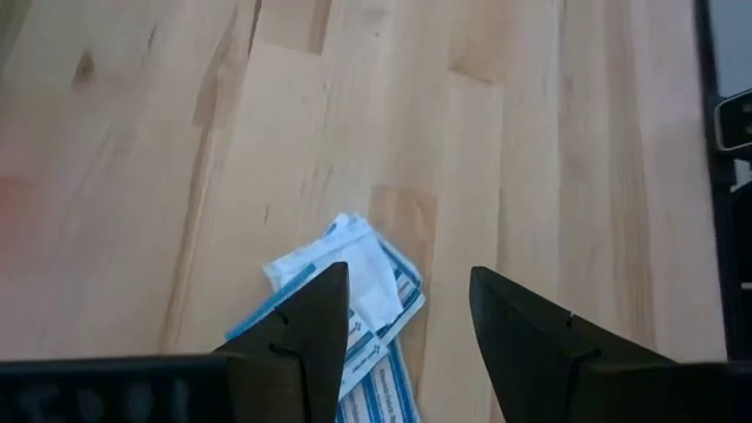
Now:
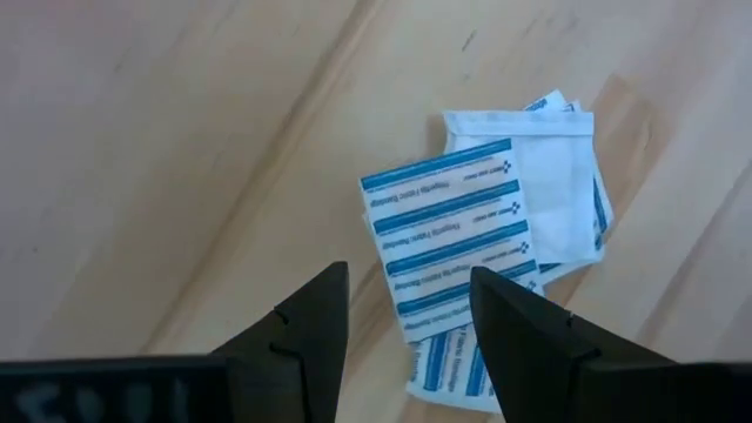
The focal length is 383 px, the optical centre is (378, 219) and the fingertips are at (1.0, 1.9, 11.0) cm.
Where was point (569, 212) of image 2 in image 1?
[379, 288]
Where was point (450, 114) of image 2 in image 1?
[269, 265]
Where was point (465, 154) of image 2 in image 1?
[288, 286]
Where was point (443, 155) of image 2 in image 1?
[274, 294]
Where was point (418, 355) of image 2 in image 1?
out of view
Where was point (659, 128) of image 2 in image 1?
[425, 201]
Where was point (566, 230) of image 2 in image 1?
[387, 299]
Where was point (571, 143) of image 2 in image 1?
[359, 244]
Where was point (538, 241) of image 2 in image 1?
[366, 316]
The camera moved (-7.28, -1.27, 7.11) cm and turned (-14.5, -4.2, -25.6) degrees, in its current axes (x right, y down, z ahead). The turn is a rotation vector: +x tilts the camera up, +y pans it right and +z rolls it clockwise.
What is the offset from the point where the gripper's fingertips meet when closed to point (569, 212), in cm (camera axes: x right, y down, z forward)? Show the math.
Match in image 1: (379, 288)
Lens distortion: small
Corrected for the turn = (379, 288) rotated by (14.5, 4.2, 25.6) degrees = (398, 193)
Parallax in x = 398 - 569 = -171 px
Pixels from centre = 398 - 378 = 20 px
Depth = (focal length · move right - pixels from centre · move ahead) / parallax = (383 · (-7.28) - 20 · 7.11) / (-171) = (-2788.24 - 142.2) / (-171) = -2930.44 / (-171) = 17.1 cm
Right of the camera = (x - centre x) · depth / focal length = (569 - 378) · 17.1 / 383 = 8.5 cm
Down from the camera = (y - centre y) · depth / focal length = (212 - 219) · 17.1 / 383 = -0.3 cm
From the fingertips = (right, down, depth) - fingertips = (8.5, -0.3, 17.1) - (1.0, 1.9, 11.0) = (7.5, -2.2, 6.1) cm
Between the fingers? no
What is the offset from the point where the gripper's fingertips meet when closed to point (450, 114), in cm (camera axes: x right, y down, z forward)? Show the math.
Match in image 1: (269, 265)
Lens distortion: small
Corrected for the turn = (269, 265) rotated by (14.5, 4.2, 25.6) degrees = (309, 125)
Parallax in x = 309 - 450 = -141 px
Pixels from centre = 309 - 378 = -69 px
Depth = (focal length · move right - pixels from centre · move ahead) / parallax = (383 · (-7.28) - (-69) · 7.11) / (-141) = (-2788.24 - (-490.59)) / (-141) = -2297.65 / (-141) = 16.3 cm
Right of the camera = (x - centre x) · depth / focal length = (450 - 378) · 16.3 / 383 = 3.1 cm
Down from the camera = (y - centre y) · depth / focal length = (114 - 219) · 16.3 / 383 = -4.5 cm
From the fingertips = (right, down, depth) - fingertips = (3.1, -4.5, 16.3) - (1.0, 1.9, 11.0) = (2.1, -6.4, 5.3) cm
Between the fingers? no
